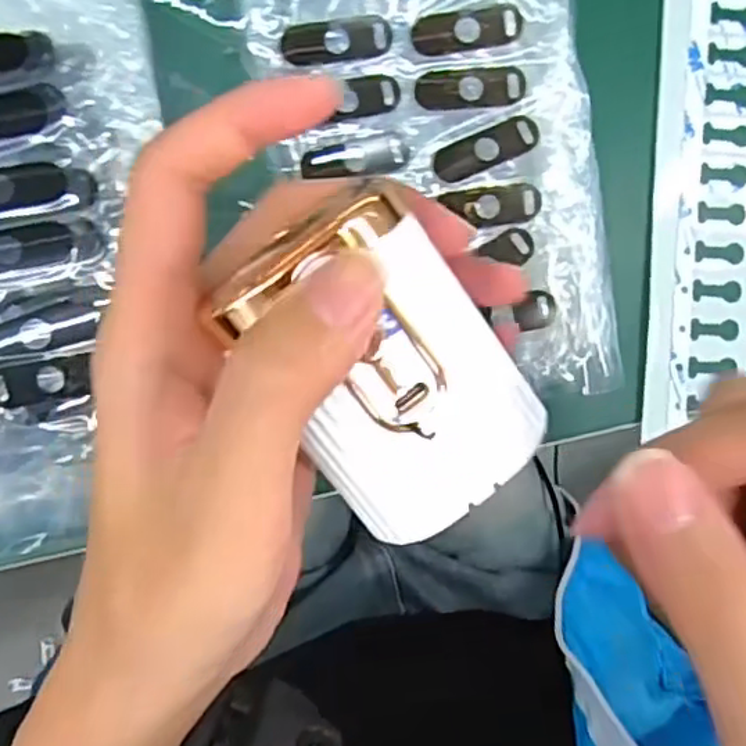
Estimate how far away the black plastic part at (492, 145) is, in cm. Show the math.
Opposite edges: (433, 172), (537, 127)
True span ≈ 4.3 cm
Apparent span = sqrt((537 - 433)^2 + (172 - 127)^2) = 113 px
Focal length ≈ 790 px
Distance from the camera = focal length * true span / apparent span = 790 * 4.3 / 113 = 30.1 cm
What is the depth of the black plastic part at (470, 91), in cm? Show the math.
Opposite edges: (414, 92), (525, 85)
True span ≈ 4.1 cm
Apparent span = sqrt((525 - 414)^2 + (92 - 85)^2) = 111 px
Distance from the camera = focal length * true span / apparent span = 790 * 4.1 / 111 = 29.2 cm
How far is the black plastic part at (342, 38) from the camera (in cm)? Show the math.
Opposite edges: (279, 48), (392, 34)
True span ≈ 4.2 cm
Apparent span = sqrt((392 - 279)^2 + (48 - 34)^2) = 114 px
Distance from the camera = focal length * true span / apparent span = 790 * 4.2 / 114 = 29.1 cm
